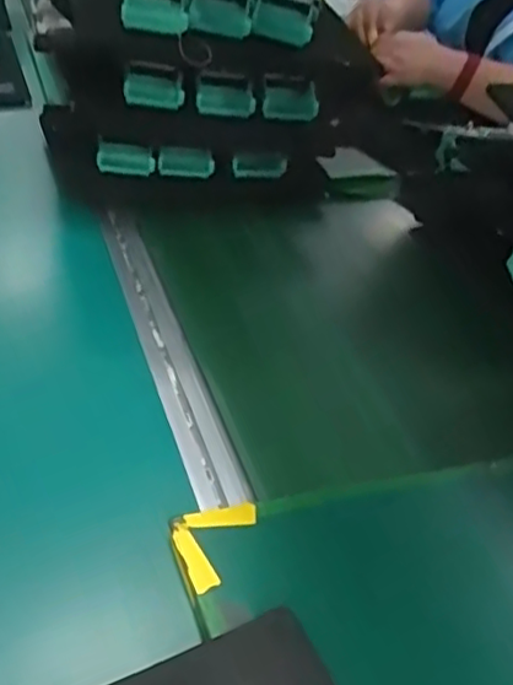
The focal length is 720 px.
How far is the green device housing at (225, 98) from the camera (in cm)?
86.1
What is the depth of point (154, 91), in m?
0.836
